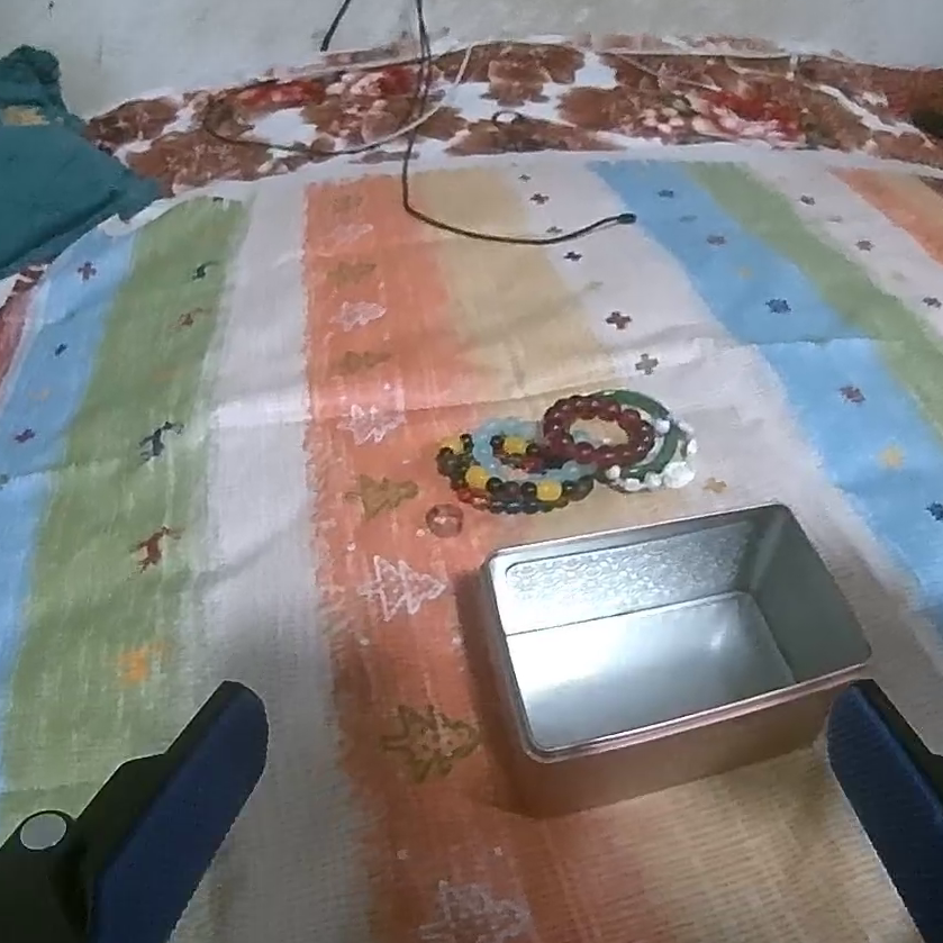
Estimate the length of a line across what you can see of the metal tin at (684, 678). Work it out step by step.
Real size ≈ 10.8 cm
Endpoints: (657, 524), (701, 775)
Apparent size = √((701 − 657)² + (775 − 524)²) = 255 px
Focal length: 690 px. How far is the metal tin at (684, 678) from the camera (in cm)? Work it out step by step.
Distance = focal length × real size / apparent size = 690 × 10.8 / 255 = 29.2 cm
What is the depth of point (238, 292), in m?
0.523
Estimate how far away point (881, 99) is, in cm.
95.9
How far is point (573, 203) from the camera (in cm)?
65.3
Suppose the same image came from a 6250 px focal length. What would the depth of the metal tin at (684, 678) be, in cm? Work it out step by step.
Distance = focal length × real size / apparent size = 6250 × 10.8 / 255 = 264.7 cm
